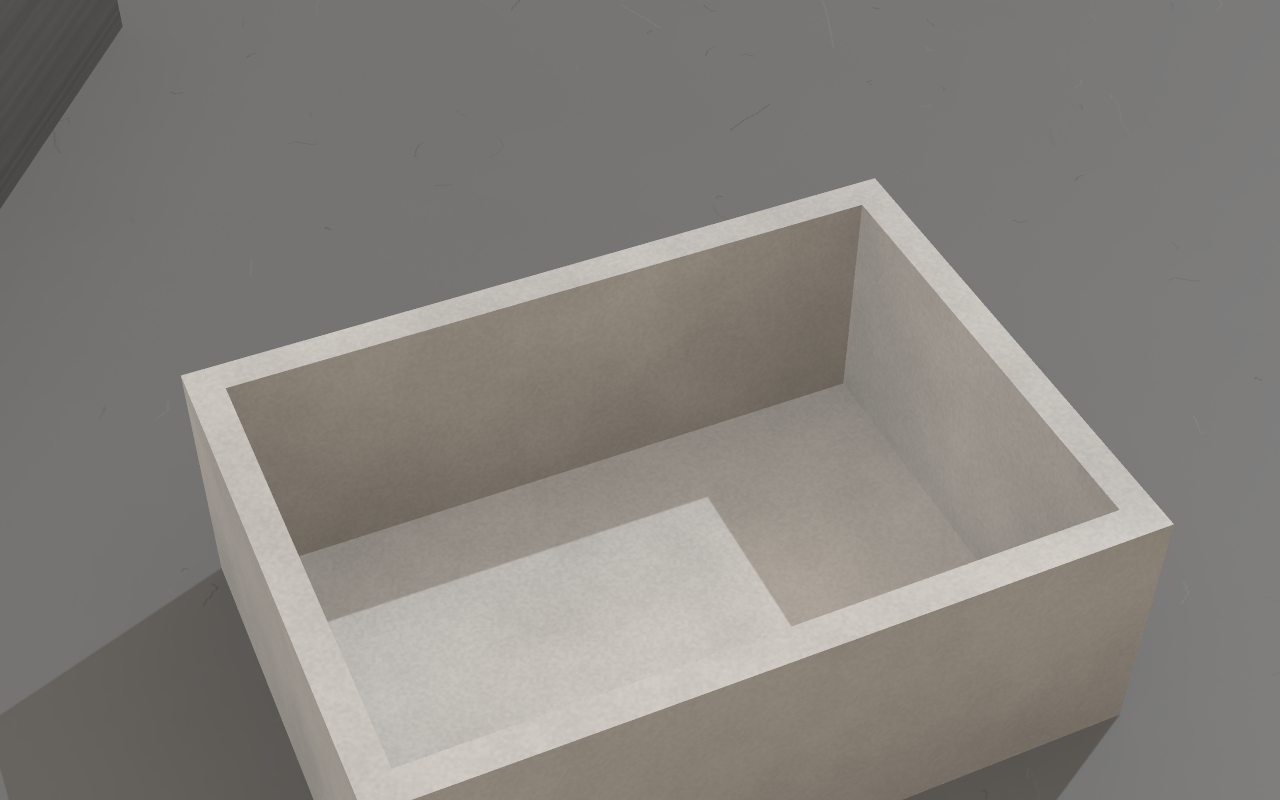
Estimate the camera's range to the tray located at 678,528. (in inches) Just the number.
13.6
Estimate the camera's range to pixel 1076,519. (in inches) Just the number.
12.0
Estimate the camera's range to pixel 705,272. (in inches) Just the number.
13.2
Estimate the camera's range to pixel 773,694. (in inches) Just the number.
10.8
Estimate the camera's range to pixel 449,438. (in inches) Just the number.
13.2
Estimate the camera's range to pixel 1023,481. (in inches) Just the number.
12.4
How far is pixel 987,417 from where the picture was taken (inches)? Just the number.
12.7
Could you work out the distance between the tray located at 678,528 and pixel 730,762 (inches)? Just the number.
2.8
